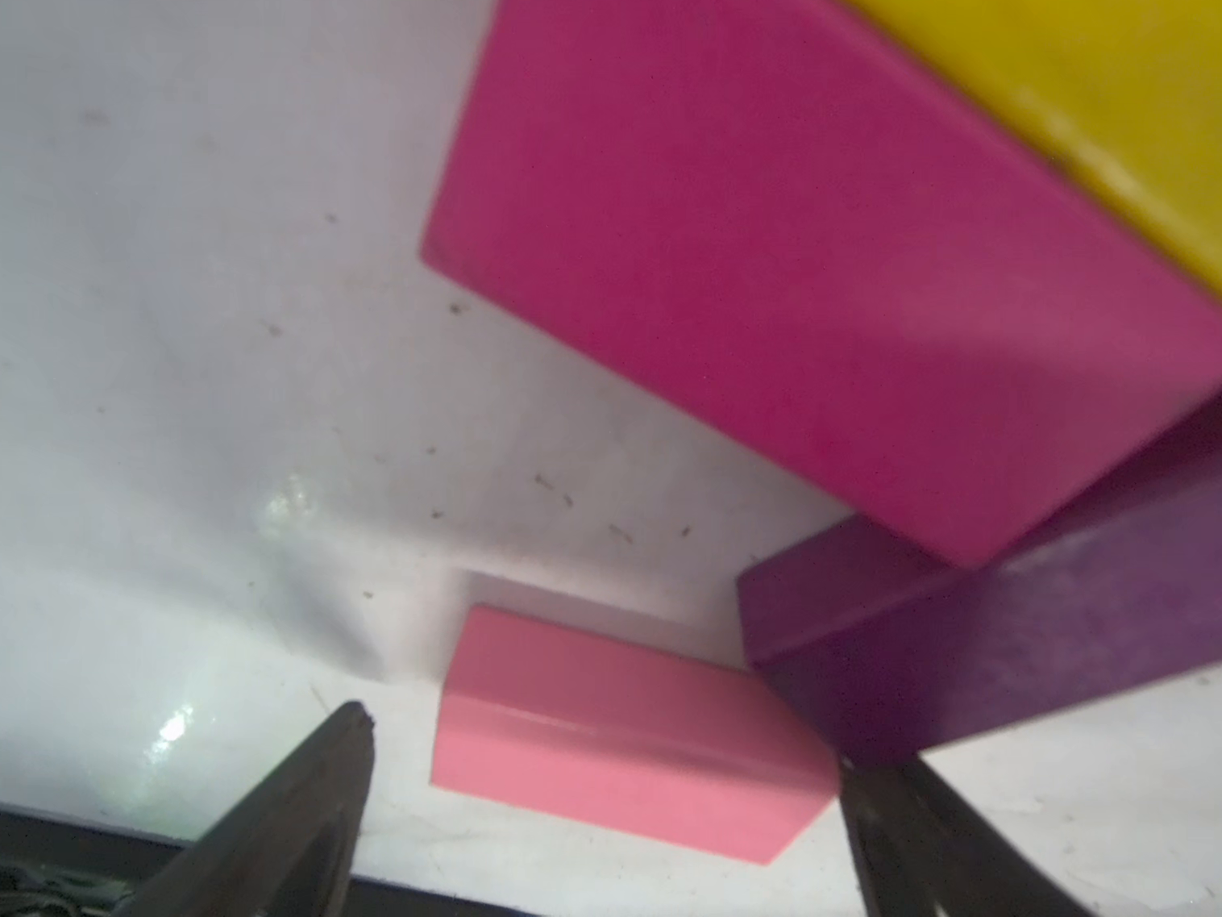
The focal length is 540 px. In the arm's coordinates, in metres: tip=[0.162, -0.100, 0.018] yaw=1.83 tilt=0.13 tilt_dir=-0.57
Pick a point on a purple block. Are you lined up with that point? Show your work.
Purple block: pixel (1103, 619)
Where the gripper would land: (608, 733)
Gap right in the image ≈ 0.052 m
Gap up in the image ≈ 0.047 m
Image right, in the arm's axes = (cos(yaw), sin(yaw)) = (cos(1.83), sin(1.83)) = (-0.256, 0.967)
Image up, in the arm's axes = (-sin(yaw), cos(yaw)) = (-0.967, -0.256)
Move = gap right · image right + gap up · image up = 0.052 · (-0.256, 0.967) + 0.047 · (-0.967, -0.256) = (-0.059, 0.038) m
Target = tip + move = (0.162, -0.100) + (-0.059, 0.038) = (0.103, -0.062) m
Length of the move = √((-0.059)² + 0.038²) = 0.070 m
Lined up (within 0.02 m)? 0.070 ≥ 0.02, so no
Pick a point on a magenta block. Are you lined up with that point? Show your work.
Magenta block: pixel (809, 268)
Where the gripper would land: (608, 733)
Gap right in the image ≈ 0.016 m
Gap up in the image ≈ 0.082 m
Image right, in the arm's axes = (cos(yaw), sin(yaw)) = (cos(1.83), sin(1.83)) = (-0.256, 0.967)
Image up, in the arm's axes = (-sin(yaw), cos(yaw)) = (-0.967, -0.256)
Move = gap right · image right + gap up · image up = 0.016 · (-0.256, 0.967) + 0.082 · (-0.967, -0.256) = (-0.083, -0.006) m
Target = tip + move = (0.162, -0.100) + (-0.083, -0.006) = (0.079, -0.106) m
Length of the move = √((-0.083)² + (-0.006)²) = 0.083 m
Lined up (within 0.02 m)? 0.083 ≥ 0.02, so no
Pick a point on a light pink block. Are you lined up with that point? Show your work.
Light pink block: pixel (625, 729)
Where the gripper would land: (608, 733)
Gap right in the image ≈ 0.003 m
Gap up in the image ≈ 0.018 m
Image right, in the arm's axes = (cos(yaw), sin(yaw)) = (cos(1.83), sin(1.83)) = (-0.256, 0.967)
Image up, in the arm's axes = (-sin(yaw), cos(yaw)) = (-0.967, -0.256)
Move = gap right · image right + gap up · image up = 0.003 · (-0.256, 0.967) + 0.018 · (-0.967, -0.256) = (-0.018, -0.002) m
Target = tip + move = (0.162, -0.100) + (-0.018, -0.002) = (0.144, -0.102) m
Length of the move = √((-0.018)² + (-0.002)²) = 0.018 m
Lined up (within 0.02 m)? 0.018 < 0.02, so yes
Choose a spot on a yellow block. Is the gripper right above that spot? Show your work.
Yellow block: pixel (1146, 93)
Where the gripper would land: (608, 733)
Gap right in the image ≈ 0.034 m
Gap up in the image ≈ 0.091 m
Image right, in the arm's axes = (cos(yaw), sin(yaw)) = (cos(1.83), sin(1.83)) = (-0.256, 0.967)
Image up, in the arm's axes = (-sin(yaw), cos(yaw)) = (-0.967, -0.256)
Move = gap right · image right + gap up · image up = 0.034 · (-0.256, 0.967) + 0.091 · (-0.967, -0.256) = (-0.097, 0.010) m
Target = tip + move = (0.162, -0.100) + (-0.097, 0.010) = (0.065, -0.090) m
Length of the move = √((-0.097)² + 0.010²) = 0.098 m
Lined up (within 0.02 m)? 0.098 ≥ 0.02, so no
